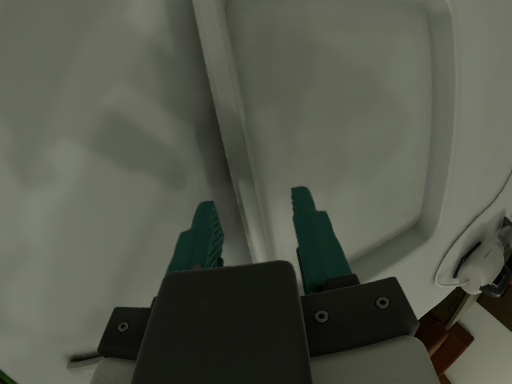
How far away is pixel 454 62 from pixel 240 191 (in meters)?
0.255

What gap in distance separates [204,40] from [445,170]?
29.0cm

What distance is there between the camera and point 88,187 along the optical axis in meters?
0.152

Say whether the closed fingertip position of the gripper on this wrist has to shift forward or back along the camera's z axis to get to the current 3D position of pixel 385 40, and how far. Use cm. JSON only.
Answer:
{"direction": "forward", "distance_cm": 2.1}

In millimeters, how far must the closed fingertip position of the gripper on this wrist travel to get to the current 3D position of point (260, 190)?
40

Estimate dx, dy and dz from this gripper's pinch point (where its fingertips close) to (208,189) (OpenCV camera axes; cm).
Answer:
(-3.5, -1.5, 2.7)

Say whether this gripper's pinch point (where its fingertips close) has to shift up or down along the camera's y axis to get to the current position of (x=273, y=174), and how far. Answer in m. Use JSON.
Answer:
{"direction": "up", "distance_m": 0.026}

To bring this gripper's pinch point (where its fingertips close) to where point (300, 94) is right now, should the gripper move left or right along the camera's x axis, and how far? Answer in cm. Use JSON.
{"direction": "right", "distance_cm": 3.3}

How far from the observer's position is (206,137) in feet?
0.554

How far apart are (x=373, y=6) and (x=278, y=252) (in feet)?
0.781

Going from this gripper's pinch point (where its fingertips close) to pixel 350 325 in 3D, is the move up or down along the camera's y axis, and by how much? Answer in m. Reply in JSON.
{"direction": "down", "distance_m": 0.022}

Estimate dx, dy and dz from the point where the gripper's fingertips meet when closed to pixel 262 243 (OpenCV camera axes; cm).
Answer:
(0.5, 2.4, 2.1)

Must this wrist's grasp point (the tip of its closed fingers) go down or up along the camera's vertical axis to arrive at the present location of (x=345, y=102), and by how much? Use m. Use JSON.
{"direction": "up", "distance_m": 0.086}

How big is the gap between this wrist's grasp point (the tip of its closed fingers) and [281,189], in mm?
50

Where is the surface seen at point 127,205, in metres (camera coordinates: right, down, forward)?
(-0.092, 0.010, 0.168)

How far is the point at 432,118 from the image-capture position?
234mm

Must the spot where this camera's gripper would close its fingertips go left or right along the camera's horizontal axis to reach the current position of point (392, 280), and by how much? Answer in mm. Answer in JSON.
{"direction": "right", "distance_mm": 41}

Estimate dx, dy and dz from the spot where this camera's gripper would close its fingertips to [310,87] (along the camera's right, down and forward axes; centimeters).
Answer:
(4.0, -9.0, 1.7)

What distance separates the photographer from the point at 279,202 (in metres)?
0.207

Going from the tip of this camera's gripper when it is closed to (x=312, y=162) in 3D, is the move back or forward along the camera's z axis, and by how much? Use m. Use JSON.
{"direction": "forward", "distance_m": 0.044}
